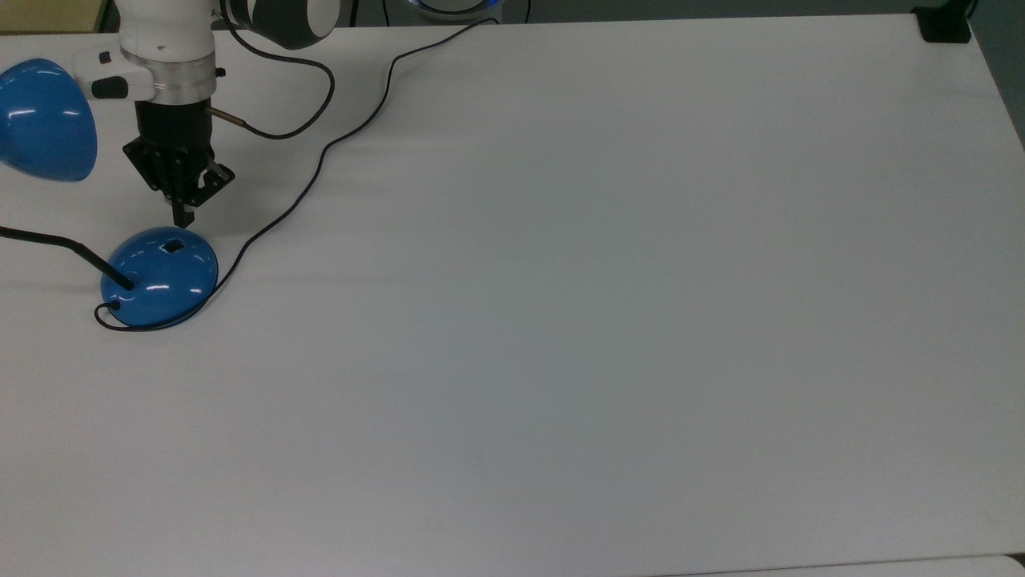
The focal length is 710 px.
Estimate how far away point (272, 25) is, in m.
0.707
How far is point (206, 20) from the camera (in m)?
0.688
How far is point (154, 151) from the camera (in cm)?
77.8
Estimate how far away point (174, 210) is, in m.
0.838
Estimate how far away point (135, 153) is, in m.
0.800
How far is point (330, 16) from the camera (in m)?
0.727
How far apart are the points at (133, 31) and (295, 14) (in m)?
0.148
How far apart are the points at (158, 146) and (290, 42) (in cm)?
17.7
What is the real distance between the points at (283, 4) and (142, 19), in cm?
12.6
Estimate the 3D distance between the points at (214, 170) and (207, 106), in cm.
7.2
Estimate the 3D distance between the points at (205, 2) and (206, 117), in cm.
12.8
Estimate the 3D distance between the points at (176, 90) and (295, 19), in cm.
13.7
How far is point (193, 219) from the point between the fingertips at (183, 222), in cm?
1.7
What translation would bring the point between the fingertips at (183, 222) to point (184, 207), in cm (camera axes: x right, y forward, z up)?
1.2, -2.5, 1.5
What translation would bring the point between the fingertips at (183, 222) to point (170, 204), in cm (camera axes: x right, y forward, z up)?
-0.2, -2.8, 1.8
